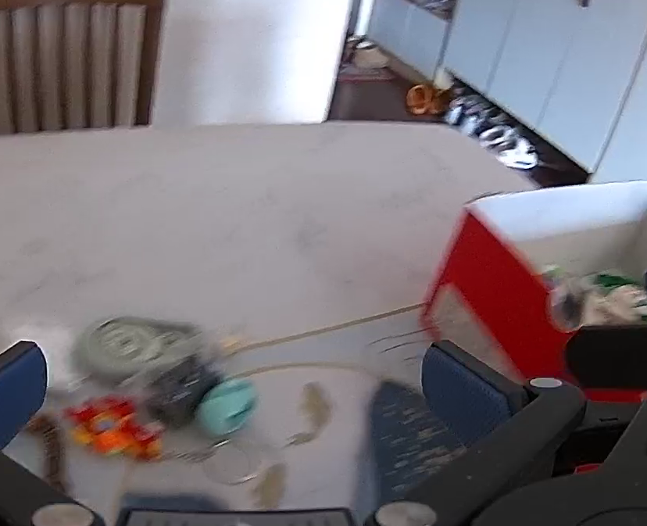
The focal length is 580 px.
1. Which of these is closer to the viewer: the point at column 547, row 363 or the point at column 499, row 62?
The point at column 547, row 363.
2. Which of these is closer to the viewer: the point at column 324, row 8 or the point at column 130, row 15?
The point at column 130, row 15.
3. Which of these is closer to the viewer: the point at column 566, row 127 or the point at column 285, row 99?
The point at column 285, row 99.
4. Please estimate how far the point at column 499, row 62 lies from the point at column 324, row 8. No need to be exact.
1.4 m.
5. Estimate depth: the point at column 405, row 41. No need to be exact.
2.9 m.
6. Between the point at column 566, row 127 and the point at column 547, row 363, what's the distance? No need to be exact.
2.1 m.
